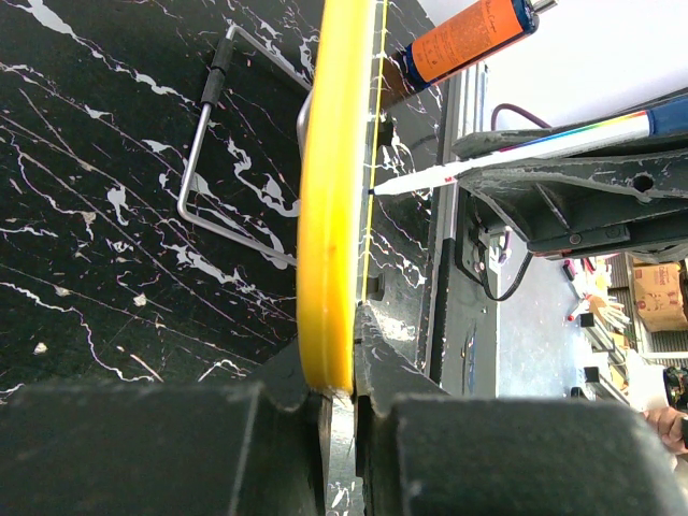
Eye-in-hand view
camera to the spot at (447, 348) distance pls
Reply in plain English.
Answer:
Relative to the camera, the spot at (447, 348) sits at a depth of 43.7cm.
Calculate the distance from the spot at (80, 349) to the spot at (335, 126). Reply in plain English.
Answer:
Straight-line distance, the spot at (80, 349) to the spot at (335, 126): 19.5cm.
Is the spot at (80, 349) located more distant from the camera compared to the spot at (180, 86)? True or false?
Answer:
False.
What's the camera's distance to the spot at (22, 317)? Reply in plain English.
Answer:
Along the camera's viewing axis, the spot at (22, 317) is 18.3cm out.
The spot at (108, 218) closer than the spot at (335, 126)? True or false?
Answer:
False.
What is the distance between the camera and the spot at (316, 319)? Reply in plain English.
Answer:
In camera coordinates, the spot at (316, 319) has a depth of 6.3cm.
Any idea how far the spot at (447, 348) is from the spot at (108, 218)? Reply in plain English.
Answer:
The spot at (108, 218) lies at a distance from the spot at (447, 348) of about 33.9cm.
